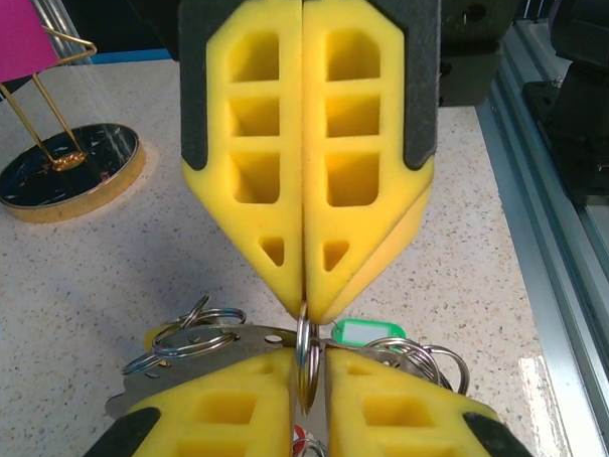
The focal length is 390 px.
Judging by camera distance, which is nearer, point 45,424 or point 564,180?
point 45,424

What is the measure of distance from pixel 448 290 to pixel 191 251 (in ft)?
0.69

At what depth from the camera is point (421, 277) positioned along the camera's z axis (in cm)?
29.1

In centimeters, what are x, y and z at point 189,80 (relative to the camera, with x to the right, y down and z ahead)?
(-2.3, -3.0, 7.9)

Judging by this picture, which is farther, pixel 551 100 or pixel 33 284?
pixel 551 100

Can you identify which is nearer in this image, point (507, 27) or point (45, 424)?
point (507, 27)

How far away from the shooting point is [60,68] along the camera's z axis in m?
0.69

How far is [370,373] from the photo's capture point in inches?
3.08

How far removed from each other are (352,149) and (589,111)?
37.2 centimetres

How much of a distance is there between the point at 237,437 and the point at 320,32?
7.2cm

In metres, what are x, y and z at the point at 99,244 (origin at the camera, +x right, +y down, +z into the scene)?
(-0.190, 0.014, 0.361)

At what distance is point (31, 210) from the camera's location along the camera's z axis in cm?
38.0

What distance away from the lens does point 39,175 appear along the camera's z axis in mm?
415

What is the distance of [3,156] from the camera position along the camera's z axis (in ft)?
1.63

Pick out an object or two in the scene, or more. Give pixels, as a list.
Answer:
- keyring (306,366)

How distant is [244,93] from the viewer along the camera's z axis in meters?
0.08

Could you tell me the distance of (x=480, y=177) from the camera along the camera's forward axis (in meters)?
0.36

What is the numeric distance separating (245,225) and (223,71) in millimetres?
31
